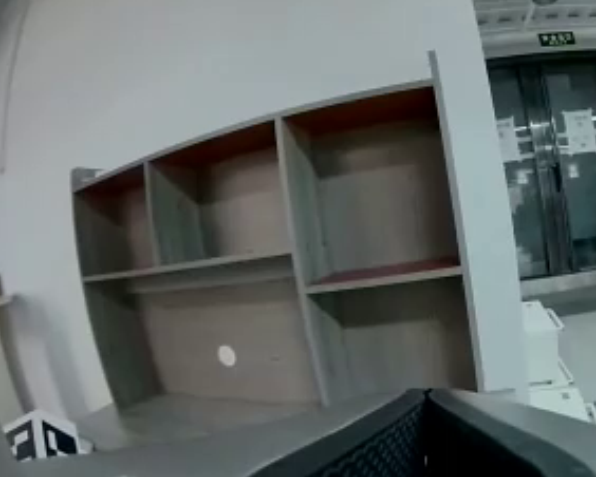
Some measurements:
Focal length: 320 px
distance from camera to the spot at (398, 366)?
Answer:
Maybe 57.5 centimeters.
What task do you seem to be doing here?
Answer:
No clear task is visible; you're just facing a bare shelf unit with nothing in your grip that can be seen.
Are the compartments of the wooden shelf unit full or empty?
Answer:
The shelf compartments look empty.
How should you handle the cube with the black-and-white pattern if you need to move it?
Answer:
Grip it gently by two opposite sides and avoid scuffing the printed pattern.
